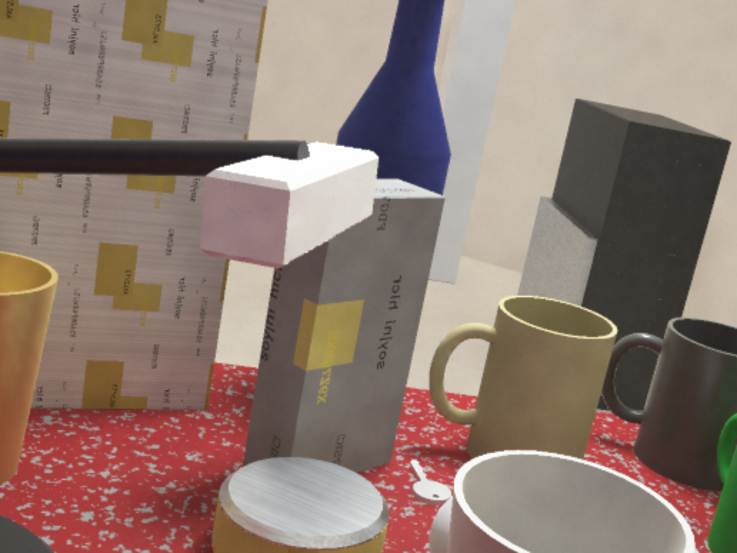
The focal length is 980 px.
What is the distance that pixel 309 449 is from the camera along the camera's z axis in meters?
0.556

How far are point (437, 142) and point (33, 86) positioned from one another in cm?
23.9

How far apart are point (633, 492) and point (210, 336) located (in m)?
0.326

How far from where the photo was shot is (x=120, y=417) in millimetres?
613

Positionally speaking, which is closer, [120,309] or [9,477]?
[9,477]

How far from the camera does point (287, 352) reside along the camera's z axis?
0.543 meters

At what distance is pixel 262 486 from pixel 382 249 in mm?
144

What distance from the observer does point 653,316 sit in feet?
8.867

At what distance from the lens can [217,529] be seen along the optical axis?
477 millimetres

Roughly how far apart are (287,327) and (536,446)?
7.19 inches

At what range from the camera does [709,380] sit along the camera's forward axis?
25.10 inches

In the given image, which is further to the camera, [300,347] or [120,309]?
[120,309]

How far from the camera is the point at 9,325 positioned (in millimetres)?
481

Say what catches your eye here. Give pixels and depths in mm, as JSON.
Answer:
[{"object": "key", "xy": [429, 487], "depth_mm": 584}, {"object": "box", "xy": [80, 80], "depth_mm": 554}, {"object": "can", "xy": [299, 527], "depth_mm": 458}]

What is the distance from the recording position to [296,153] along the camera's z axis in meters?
0.310

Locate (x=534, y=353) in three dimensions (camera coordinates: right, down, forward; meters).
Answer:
(0.103, 0.048, 0.597)

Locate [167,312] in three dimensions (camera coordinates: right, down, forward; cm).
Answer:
(-12.3, 2.2, 61.3)
